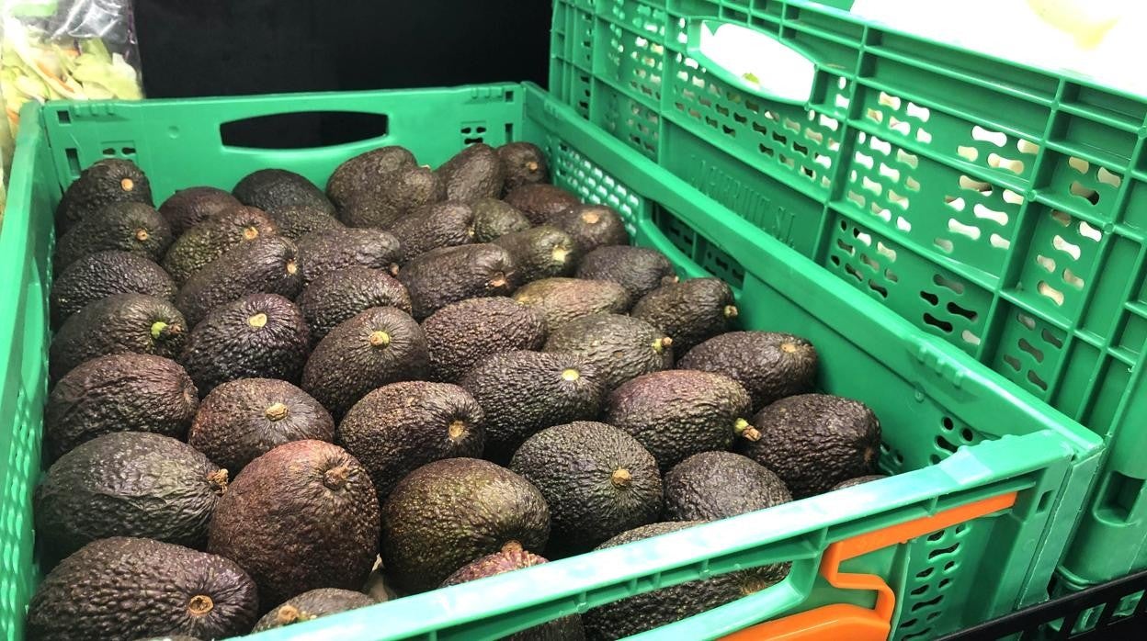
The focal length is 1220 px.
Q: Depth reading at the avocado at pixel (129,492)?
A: Around 0.592 m
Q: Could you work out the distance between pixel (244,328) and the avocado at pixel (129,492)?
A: Around 0.145 m
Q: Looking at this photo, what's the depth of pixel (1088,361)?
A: Around 0.575 m
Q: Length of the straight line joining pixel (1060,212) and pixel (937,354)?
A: Around 0.095 m
